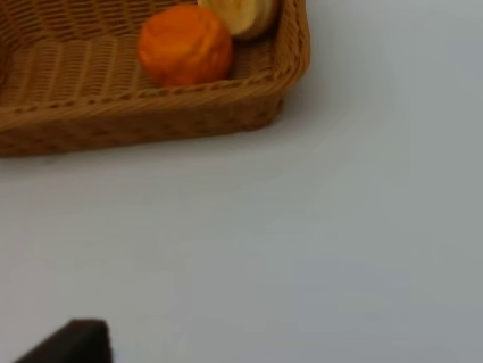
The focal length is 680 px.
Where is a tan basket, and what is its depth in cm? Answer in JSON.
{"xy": [60, 83], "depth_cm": 59.1}
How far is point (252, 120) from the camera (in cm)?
53.1
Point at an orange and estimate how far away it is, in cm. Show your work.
Position in the image: (184, 42)
Endpoints: (138, 45), (232, 45)
Apparent span = 232 - 138 = 94 px
Physical span ~ 7.3 cm
Depth = focal length * physical span / apparent span = 680 * 7.3 / 94 = 52.8 cm
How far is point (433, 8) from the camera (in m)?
0.65
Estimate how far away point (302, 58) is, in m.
0.50
